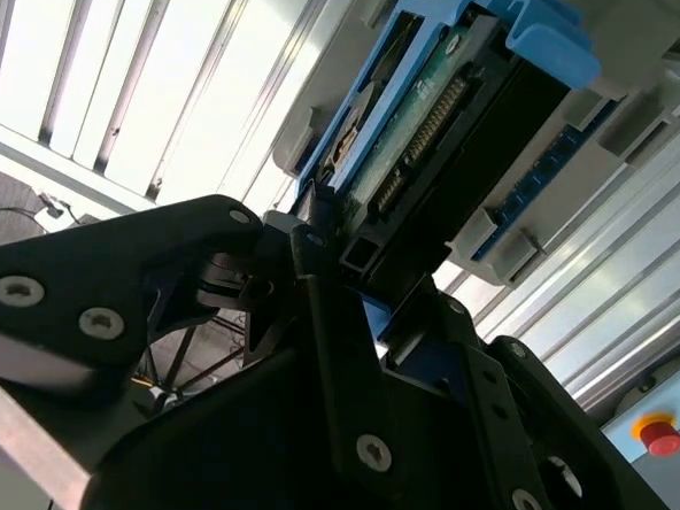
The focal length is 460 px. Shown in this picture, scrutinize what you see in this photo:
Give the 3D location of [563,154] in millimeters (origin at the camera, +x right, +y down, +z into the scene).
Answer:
(141, -63, 290)

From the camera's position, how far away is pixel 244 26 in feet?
0.913

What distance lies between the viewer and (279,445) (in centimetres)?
6.7

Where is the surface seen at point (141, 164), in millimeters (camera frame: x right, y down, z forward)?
(-143, -65, 324)

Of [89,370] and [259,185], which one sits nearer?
[89,370]

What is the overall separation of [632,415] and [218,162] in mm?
409

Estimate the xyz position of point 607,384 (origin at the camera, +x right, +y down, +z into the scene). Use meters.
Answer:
(0.252, 0.122, 0.432)

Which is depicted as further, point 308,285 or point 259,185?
point 259,185

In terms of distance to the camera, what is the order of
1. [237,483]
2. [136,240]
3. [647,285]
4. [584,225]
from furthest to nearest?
[647,285] > [584,225] > [136,240] > [237,483]

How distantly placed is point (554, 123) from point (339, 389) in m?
0.286

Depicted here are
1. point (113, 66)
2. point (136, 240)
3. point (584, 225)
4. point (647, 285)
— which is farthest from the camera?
point (647, 285)

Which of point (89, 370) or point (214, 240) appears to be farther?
point (214, 240)

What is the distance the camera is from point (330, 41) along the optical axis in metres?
0.281

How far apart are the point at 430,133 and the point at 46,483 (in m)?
0.097

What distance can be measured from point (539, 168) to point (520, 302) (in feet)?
0.417

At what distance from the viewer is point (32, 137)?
0.313 meters

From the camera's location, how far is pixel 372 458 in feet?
0.211

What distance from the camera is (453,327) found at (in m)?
0.115

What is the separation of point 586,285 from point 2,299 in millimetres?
399

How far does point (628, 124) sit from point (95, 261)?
0.320 m

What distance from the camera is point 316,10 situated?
27.4 centimetres

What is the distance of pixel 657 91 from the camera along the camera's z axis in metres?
0.286

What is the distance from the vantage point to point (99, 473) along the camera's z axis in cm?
5.4
